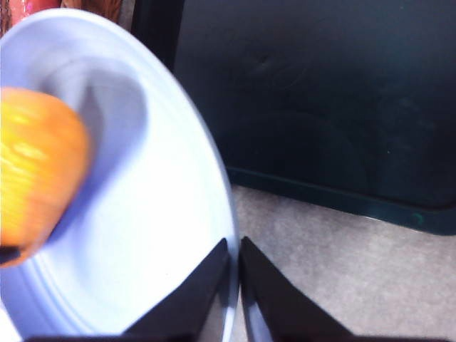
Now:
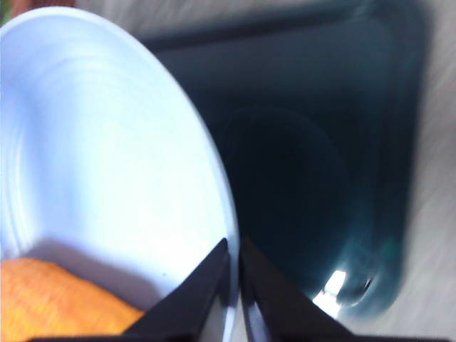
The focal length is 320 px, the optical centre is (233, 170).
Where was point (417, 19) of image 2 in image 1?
out of view
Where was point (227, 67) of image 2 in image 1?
out of view
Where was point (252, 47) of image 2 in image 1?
out of view
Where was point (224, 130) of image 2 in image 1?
[298, 44]
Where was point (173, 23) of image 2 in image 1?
out of view
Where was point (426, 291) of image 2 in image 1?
out of view
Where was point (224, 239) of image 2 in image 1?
on the gripper
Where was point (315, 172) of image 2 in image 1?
[405, 85]
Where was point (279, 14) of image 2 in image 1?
out of view
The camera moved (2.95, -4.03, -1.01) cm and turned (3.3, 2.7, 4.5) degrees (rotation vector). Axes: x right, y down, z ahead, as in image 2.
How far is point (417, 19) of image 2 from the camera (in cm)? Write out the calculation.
In image 1: out of view, so can't triangulate
Estimated depth ≈ 15.1 cm
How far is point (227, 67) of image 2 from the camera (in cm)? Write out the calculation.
In image 1: out of view, so can't triangulate
Estimated depth ≈ 21.0 cm
